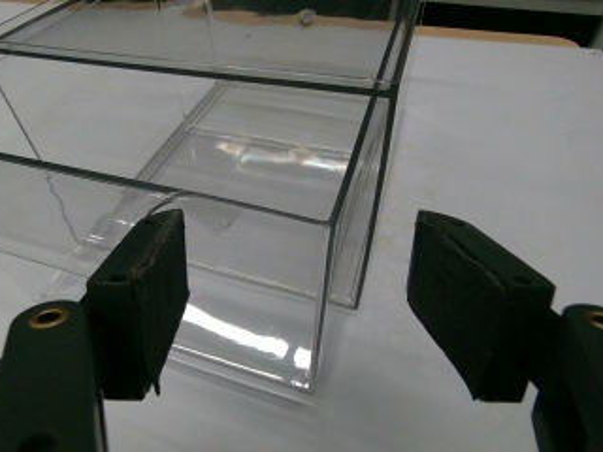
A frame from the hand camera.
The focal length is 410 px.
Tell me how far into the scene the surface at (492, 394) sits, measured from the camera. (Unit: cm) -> 7.7 centimetres
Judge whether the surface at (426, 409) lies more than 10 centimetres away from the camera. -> Yes
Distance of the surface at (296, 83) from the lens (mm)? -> 119 millimetres
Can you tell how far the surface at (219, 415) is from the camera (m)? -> 0.161 metres
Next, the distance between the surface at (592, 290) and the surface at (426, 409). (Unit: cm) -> 10.6 centimetres
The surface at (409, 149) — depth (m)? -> 0.282 metres
